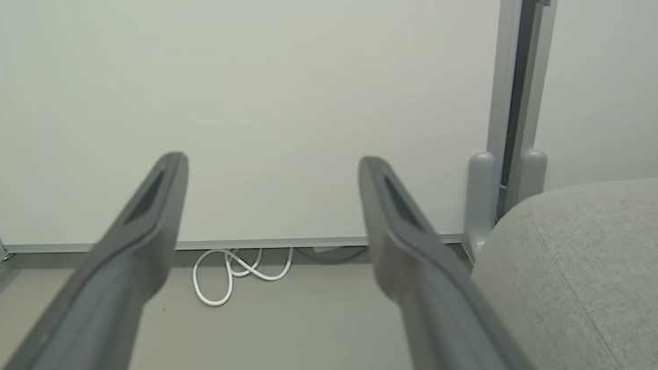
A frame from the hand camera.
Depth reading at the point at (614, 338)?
30.3 centimetres
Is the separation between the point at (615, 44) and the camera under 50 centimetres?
no
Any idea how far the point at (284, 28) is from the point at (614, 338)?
52.8 centimetres
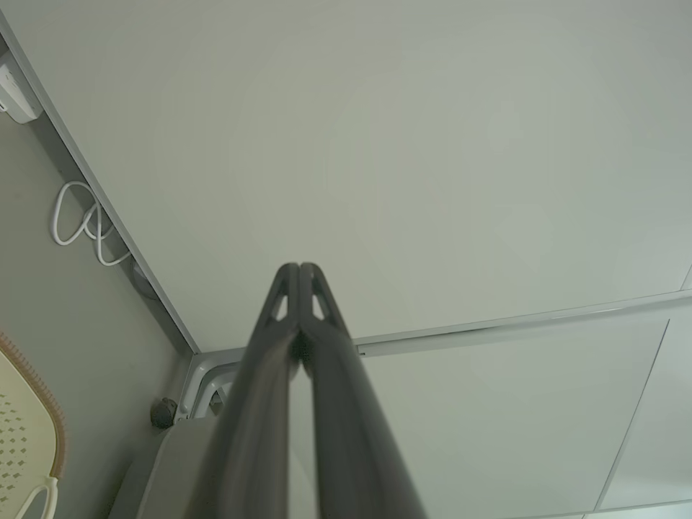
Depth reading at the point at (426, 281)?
81.2 centimetres
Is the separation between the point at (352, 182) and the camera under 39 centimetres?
no
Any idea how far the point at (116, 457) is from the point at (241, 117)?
70.4 centimetres
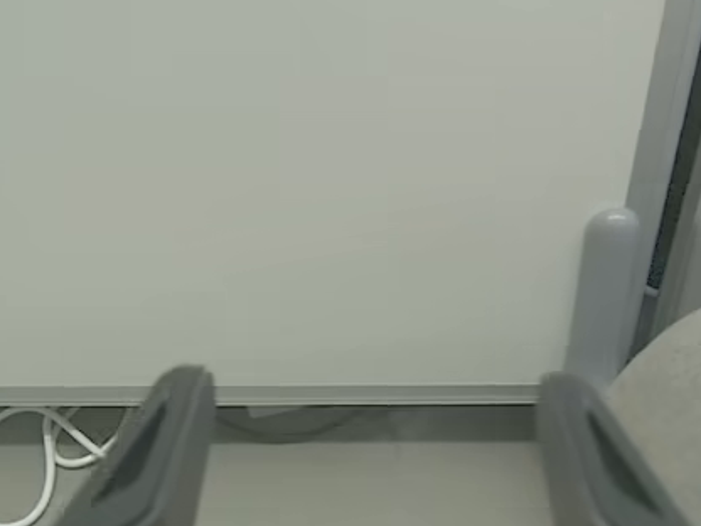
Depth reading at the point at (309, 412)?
77.8 centimetres
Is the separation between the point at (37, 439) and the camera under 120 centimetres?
yes
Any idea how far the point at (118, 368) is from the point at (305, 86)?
28.3 centimetres
